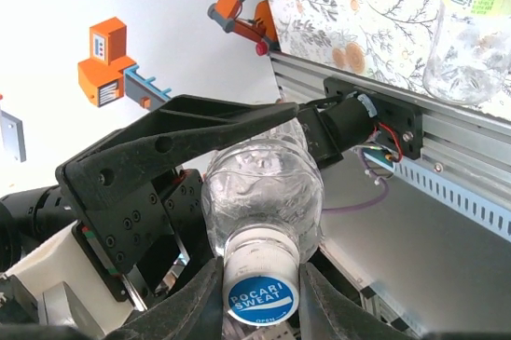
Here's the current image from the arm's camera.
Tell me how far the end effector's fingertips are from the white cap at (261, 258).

That's about 19 millimetres.

